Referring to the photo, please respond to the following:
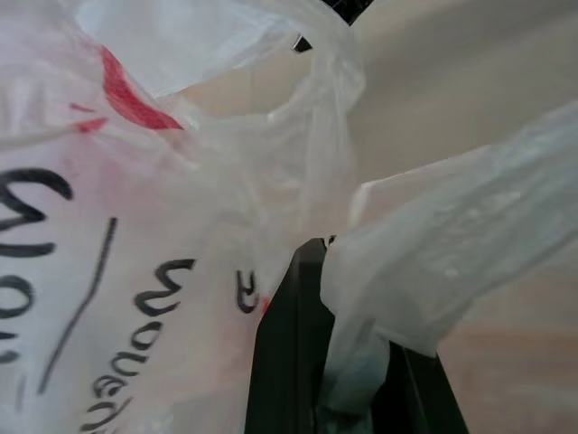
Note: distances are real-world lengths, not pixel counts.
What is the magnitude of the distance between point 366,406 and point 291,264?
0.096ft

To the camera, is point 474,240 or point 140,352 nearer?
point 474,240

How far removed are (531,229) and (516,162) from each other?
15mm

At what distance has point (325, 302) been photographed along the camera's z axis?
0.219 ft

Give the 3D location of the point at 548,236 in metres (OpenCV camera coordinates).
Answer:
(0.055, 0.004, 0.075)

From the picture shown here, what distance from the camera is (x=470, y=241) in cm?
7.5

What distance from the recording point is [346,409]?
6.5 centimetres

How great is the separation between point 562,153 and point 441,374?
52 millimetres

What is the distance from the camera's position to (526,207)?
0.242 ft

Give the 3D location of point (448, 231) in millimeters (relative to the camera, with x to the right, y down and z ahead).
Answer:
(33, 3, 74)

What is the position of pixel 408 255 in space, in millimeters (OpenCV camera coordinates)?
(25, 8, 73)

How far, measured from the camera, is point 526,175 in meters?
0.073

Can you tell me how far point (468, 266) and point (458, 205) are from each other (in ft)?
0.043

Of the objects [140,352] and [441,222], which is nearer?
[441,222]

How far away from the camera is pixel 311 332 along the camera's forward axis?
0.213 feet

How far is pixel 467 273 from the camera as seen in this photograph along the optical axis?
0.246ft

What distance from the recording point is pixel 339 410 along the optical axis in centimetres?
6.5

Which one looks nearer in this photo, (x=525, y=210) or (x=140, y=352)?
(x=525, y=210)

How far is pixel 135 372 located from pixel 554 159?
5.27 inches

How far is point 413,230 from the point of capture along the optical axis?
0.073 meters
